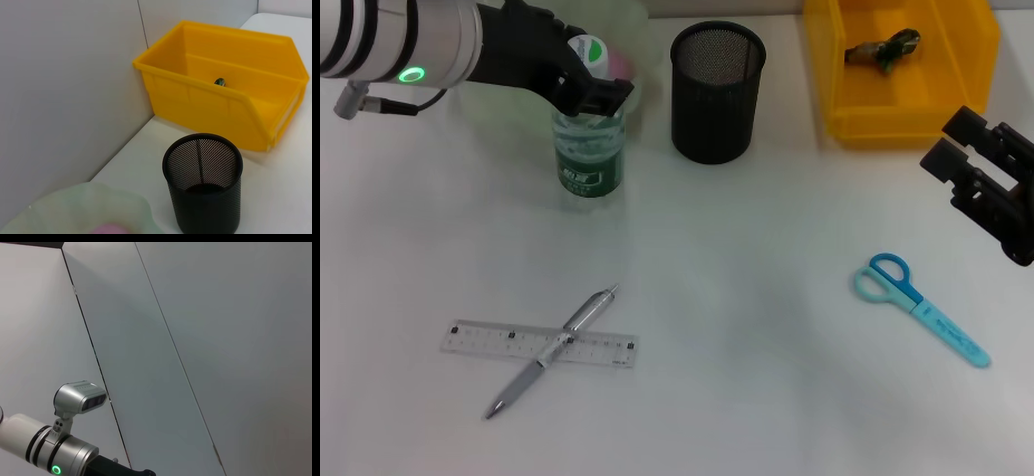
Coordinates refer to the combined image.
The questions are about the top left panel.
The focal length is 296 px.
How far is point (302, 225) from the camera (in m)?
0.350
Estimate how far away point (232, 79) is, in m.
0.522
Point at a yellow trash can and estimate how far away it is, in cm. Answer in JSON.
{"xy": [224, 97], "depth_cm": 38.4}
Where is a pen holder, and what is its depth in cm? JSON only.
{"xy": [202, 183], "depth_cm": 40.2}
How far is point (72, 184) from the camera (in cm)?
43.2
